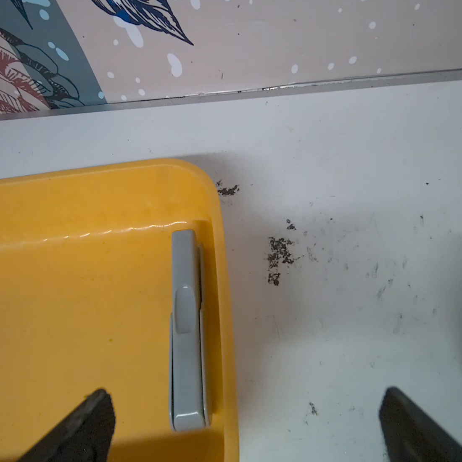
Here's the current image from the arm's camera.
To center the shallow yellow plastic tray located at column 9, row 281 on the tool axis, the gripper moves 23.2 centimeters to the left and 6.7 centimeters down.
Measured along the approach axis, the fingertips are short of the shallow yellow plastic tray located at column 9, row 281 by 16.4 centimeters.
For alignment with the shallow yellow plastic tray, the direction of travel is left.
